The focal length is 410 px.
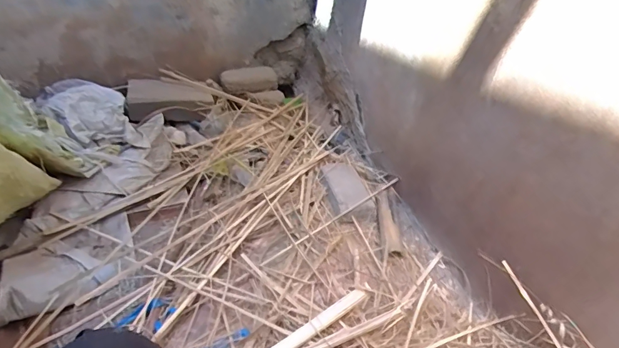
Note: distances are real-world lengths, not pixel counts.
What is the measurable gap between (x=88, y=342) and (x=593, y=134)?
2.355 feet

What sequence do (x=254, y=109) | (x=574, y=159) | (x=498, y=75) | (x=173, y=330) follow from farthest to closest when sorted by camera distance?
(x=254, y=109)
(x=173, y=330)
(x=498, y=75)
(x=574, y=159)

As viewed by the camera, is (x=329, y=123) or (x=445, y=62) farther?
(x=329, y=123)

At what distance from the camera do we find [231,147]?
1287mm

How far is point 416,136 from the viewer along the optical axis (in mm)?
1107

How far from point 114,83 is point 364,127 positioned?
2.754 ft

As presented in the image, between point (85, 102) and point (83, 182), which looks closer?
point (83, 182)

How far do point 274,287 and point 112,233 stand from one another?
1.445ft

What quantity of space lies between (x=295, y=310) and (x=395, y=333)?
0.722 feet

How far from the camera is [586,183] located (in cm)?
66.6

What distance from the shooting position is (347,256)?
108.0cm

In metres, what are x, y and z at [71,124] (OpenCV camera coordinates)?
(-0.692, -0.143, 1.170)

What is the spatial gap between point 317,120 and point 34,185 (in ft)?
3.044

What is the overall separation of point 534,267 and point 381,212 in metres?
0.417

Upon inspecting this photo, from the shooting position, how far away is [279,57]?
1.566 meters

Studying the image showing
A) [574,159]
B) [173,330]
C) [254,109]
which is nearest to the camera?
[574,159]

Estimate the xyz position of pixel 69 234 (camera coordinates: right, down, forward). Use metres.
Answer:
(-0.576, 0.146, 0.962)

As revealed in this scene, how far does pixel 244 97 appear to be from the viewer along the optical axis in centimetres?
145.8

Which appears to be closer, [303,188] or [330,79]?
[303,188]

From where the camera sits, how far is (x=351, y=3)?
121.3cm

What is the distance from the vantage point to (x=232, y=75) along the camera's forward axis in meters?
1.447

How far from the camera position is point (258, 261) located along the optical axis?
105.1cm

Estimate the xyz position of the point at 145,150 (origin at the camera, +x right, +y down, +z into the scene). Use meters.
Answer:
(-0.479, -0.068, 1.182)
